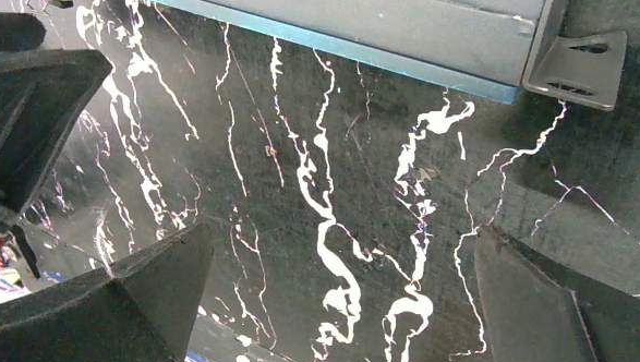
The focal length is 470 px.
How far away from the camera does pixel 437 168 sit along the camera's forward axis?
181mm

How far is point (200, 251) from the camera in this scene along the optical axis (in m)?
0.143

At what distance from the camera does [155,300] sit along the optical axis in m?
0.113

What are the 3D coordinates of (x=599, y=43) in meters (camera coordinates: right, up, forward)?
(0.078, 0.039, 0.125)

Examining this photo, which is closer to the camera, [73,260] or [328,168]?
[328,168]

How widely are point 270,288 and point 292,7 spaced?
7.74 inches

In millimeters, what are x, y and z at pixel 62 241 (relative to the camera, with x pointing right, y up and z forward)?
(-227, -54, 440)

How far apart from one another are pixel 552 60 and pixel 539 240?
8.1 centimetres

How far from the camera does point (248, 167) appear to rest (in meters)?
0.244

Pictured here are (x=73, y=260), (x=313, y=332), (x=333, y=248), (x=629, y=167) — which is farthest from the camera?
(x=73, y=260)

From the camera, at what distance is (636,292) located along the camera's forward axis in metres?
0.159

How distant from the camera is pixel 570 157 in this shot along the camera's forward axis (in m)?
0.149

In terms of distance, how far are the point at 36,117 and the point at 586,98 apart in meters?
0.205

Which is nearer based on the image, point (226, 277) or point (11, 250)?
point (226, 277)

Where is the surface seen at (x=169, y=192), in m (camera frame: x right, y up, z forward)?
(-0.091, -0.007, 0.297)

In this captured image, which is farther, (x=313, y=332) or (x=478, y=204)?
(x=313, y=332)

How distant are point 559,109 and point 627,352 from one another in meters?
0.101

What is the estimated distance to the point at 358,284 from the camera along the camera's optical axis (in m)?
0.242

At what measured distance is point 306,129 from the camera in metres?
0.209

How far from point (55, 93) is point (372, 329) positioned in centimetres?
18.9

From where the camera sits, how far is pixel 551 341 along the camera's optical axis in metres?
0.086

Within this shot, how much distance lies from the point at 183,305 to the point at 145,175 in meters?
0.191

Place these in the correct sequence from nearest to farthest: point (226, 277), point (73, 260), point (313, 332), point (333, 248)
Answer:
1. point (333, 248)
2. point (313, 332)
3. point (226, 277)
4. point (73, 260)
